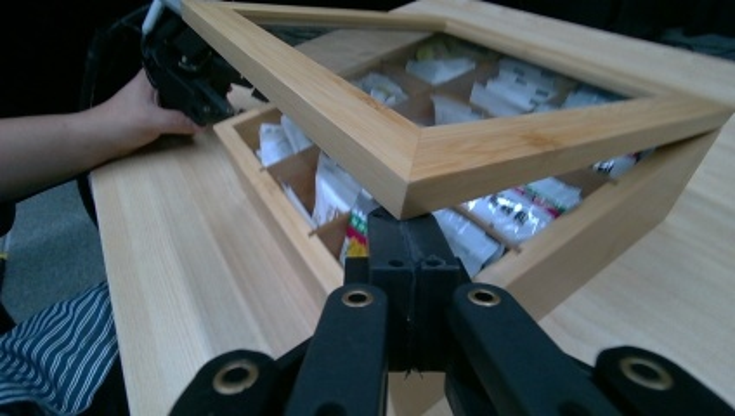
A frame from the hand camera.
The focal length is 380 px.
Which is nearer in depth, pixel (49, 231) or pixel (631, 144)? Use a full sentence.
Answer: Comparing pixel (49, 231) with pixel (631, 144), the nearer to the camera is pixel (631, 144).
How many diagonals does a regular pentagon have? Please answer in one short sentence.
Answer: A regular pentagon has five diagonals.
How much is the distance from the glazed wooden lid at (484, 130) to pixel (125, 318)? Use a full sentence.
Answer: A straight line from the glazed wooden lid at (484, 130) to pixel (125, 318) would be 26.9 cm long.
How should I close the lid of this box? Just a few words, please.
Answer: Lower it gently, fingers clear.
Tell me: the glazed wooden lid at (484, 130) or pixel (392, 28), which is nearer the camera? Use a full sentence.
Answer: Of the glazed wooden lid at (484, 130) and pixel (392, 28), nearest the camera position is the glazed wooden lid at (484, 130).
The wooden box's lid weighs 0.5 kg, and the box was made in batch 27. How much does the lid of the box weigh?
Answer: The lid weighs 0.5 kg.
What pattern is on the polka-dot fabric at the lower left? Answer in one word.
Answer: Stripes
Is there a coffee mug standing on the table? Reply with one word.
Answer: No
Pixel (616, 177) or pixel (106, 312): which one is farther away from the camera? Use a full sentence.
Answer: Of pixel (616, 177) and pixel (106, 312), the more remote from the camera is pixel (106, 312).
